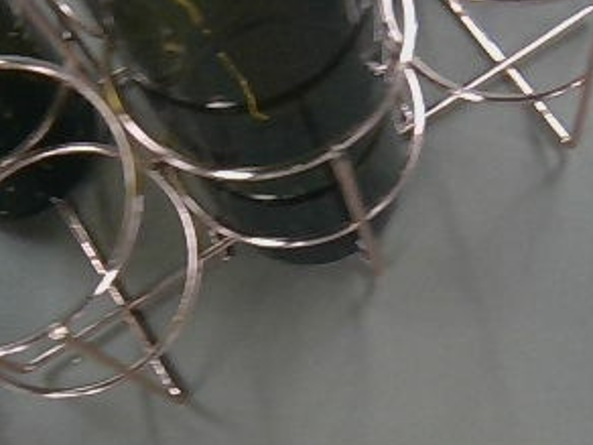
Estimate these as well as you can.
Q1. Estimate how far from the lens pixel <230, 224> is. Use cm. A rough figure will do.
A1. 31 cm

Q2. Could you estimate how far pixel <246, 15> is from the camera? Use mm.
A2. 219 mm

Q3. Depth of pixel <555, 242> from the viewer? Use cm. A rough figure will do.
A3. 34 cm

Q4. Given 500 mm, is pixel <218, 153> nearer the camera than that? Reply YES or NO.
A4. YES

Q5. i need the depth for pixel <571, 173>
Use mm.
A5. 353 mm

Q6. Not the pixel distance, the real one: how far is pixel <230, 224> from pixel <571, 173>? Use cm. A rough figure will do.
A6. 13 cm

